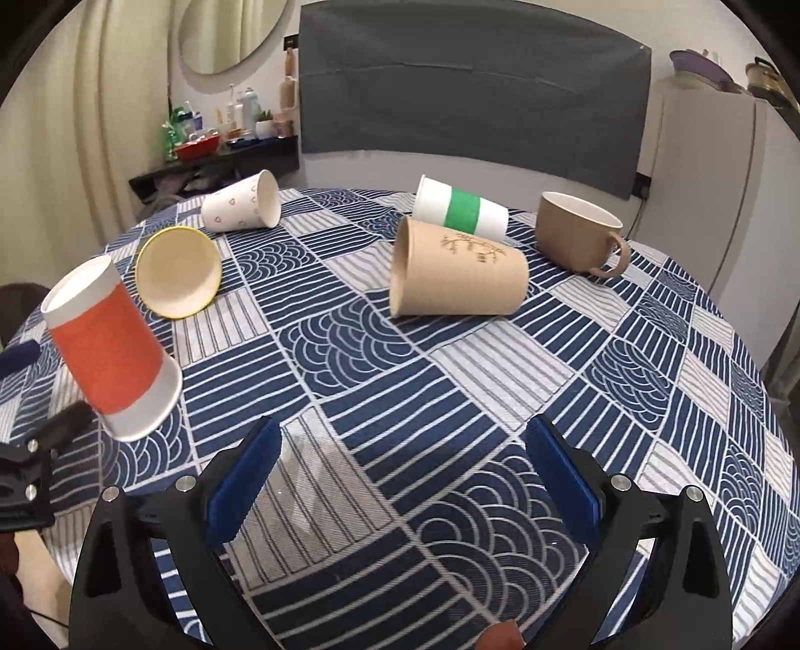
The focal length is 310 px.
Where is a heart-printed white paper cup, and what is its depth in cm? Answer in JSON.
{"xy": [245, 204], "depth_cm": 29.9}
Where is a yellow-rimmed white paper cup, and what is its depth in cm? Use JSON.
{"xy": [179, 267], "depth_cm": 19.9}
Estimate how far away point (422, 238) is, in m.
0.176
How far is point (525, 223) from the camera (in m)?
0.397
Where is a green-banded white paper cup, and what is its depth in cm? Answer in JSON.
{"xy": [440, 204], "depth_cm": 26.1}
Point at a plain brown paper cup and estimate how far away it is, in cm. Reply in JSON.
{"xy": [445, 271], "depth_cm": 17.9}
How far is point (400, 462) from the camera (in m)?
0.136
